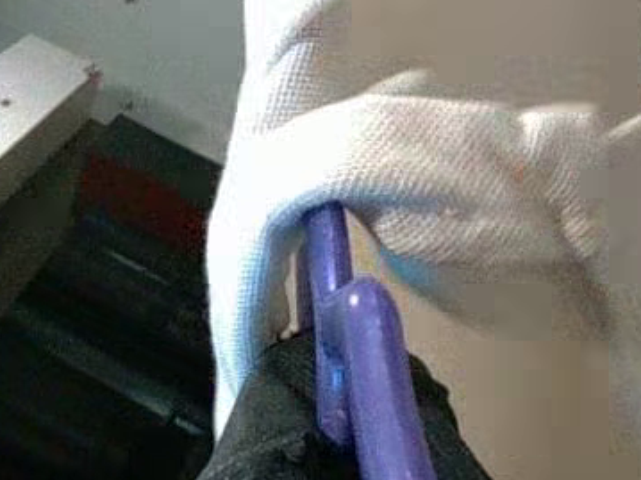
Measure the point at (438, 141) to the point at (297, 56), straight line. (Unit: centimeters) Looks like 3.1 centimeters.
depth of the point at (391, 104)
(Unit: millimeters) 92 millimeters.
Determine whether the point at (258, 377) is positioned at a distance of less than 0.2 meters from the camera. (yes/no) yes
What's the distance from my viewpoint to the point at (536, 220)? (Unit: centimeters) Somewhere near 9.4 centimeters.
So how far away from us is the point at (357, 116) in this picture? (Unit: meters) The camera is 0.091 meters from the point at (357, 116).
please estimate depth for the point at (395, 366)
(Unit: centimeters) It's 6.6 centimeters away.
